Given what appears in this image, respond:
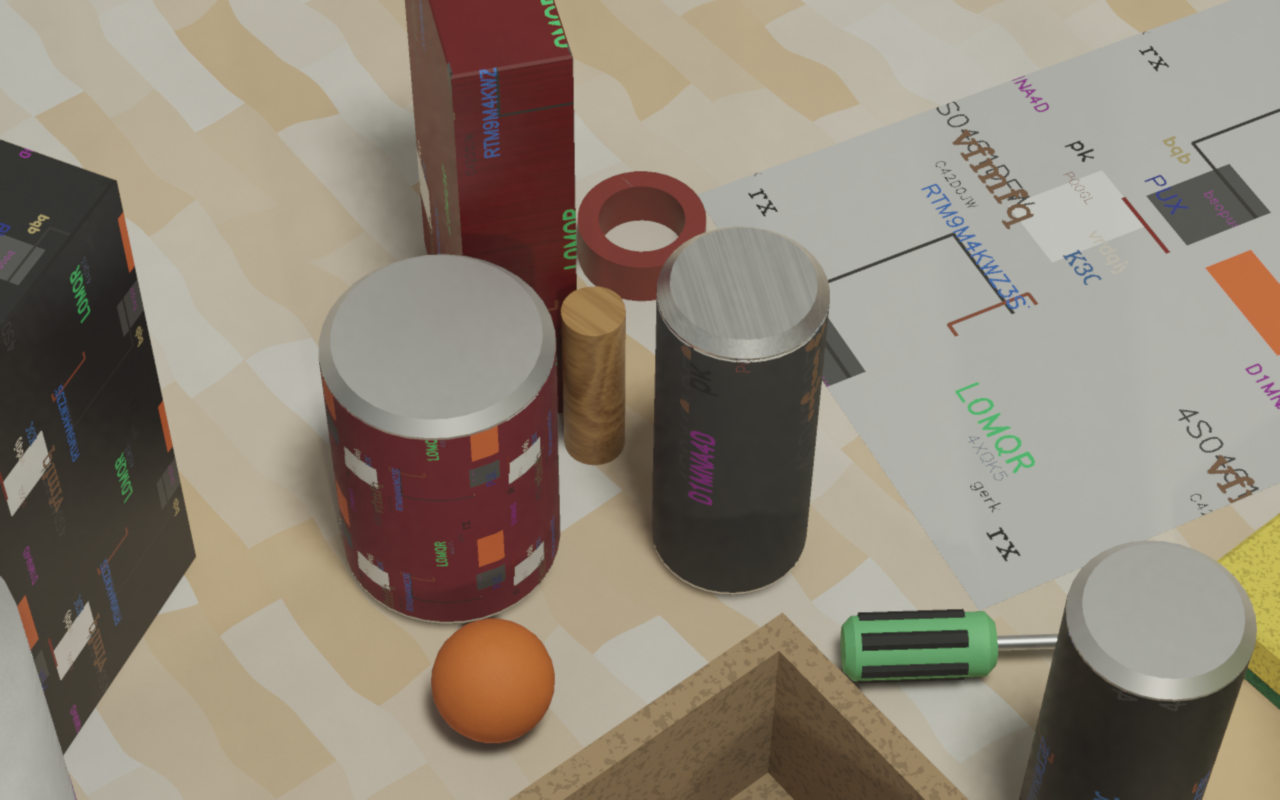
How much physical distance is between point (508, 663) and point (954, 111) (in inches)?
12.84

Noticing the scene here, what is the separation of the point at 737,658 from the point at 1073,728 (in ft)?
0.339

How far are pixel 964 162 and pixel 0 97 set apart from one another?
14.77 inches

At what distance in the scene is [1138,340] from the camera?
0.985 metres

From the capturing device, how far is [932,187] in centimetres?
103.1

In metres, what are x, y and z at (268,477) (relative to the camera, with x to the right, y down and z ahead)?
(-0.129, 0.027, 0.944)

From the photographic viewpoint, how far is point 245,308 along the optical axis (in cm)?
99.1

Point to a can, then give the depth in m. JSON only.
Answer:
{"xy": [736, 406], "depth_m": 0.830}

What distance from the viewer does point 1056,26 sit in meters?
1.086

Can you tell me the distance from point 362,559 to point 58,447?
0.435 ft

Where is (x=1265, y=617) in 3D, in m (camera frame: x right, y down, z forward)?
(0.203, 0.071, 0.880)

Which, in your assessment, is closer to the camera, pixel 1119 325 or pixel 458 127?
pixel 458 127

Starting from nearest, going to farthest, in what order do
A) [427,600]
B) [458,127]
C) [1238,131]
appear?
[458,127] < [427,600] < [1238,131]

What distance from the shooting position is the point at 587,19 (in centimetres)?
108.6

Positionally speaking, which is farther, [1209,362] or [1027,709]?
[1209,362]

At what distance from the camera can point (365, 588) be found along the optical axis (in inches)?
35.79

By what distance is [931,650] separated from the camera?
879 millimetres

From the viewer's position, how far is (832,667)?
2.656 ft
